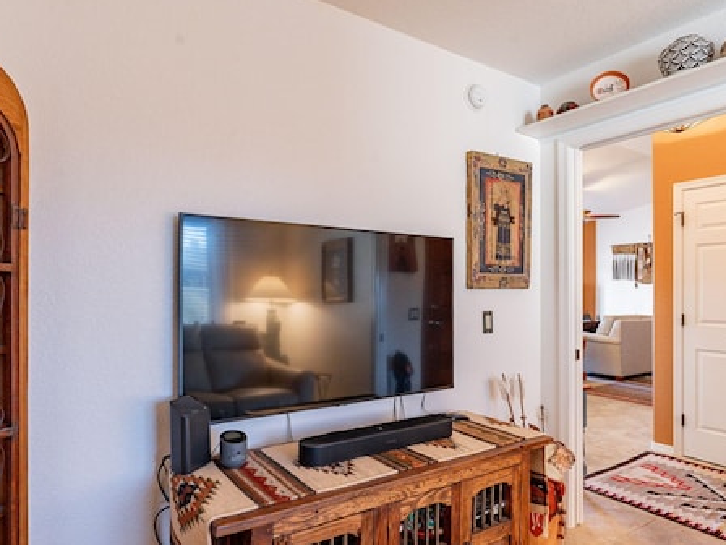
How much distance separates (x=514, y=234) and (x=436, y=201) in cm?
56

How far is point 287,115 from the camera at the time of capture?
1.81 m

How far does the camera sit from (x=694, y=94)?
210 cm

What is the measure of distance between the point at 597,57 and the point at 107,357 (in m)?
2.63

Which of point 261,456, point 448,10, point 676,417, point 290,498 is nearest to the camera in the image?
point 290,498

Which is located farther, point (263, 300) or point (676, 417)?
point (676, 417)

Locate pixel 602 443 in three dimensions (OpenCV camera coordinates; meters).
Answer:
(2.02, 1.46, 3.87)

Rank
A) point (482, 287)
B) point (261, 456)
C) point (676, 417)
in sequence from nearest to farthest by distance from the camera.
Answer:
point (261, 456), point (482, 287), point (676, 417)

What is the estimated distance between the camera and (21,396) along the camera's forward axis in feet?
3.65

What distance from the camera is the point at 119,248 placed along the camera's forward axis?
144 centimetres

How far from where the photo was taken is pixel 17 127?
3.81 ft

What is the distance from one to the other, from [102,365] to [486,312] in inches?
70.5

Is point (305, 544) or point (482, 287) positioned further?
point (482, 287)

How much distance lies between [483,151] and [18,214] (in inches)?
81.6

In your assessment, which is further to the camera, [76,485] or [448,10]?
[448,10]

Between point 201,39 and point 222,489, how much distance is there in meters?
1.49

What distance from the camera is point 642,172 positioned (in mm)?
6158

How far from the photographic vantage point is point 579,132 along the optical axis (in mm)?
2501

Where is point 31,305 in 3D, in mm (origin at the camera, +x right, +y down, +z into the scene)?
(-976, 100, 1295)

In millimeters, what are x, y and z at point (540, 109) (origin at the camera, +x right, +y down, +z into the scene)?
(977, -893, 2634)

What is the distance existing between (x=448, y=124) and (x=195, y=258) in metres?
1.48

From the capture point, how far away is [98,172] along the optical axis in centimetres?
142

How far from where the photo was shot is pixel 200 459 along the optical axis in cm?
132
